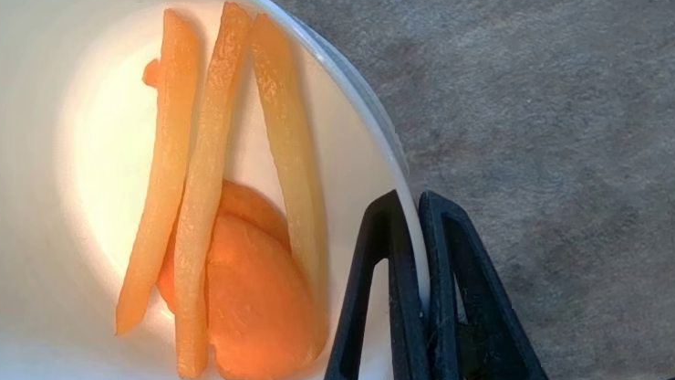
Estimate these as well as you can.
Q: For this image, determine the depth of the surface at (651, 152). Roughly is fine.
A: 688 millimetres
Q: distance from camera to the surface at (621, 226)? Roughly is fine.
A: 714 millimetres
Q: camera to the surface at (641, 208) distance pls
Roughly is fine.
A: 704 millimetres
Q: Work out how far the surface at (656, 104) is from the camera's viewpoint. Roughly is fine.
A: 677 millimetres
Q: What's the distance from my viewpoint to the surface at (320, 5)? Roughly is fine.
A: 729 millimetres
Q: Find the distance between the surface at (621, 226) and the surface at (320, 5). Roughly is fine.
A: 461 millimetres
Q: From the viewpoint of this shot, is the surface at (499, 126) under 400 millimetres away? (yes/no)
A: no
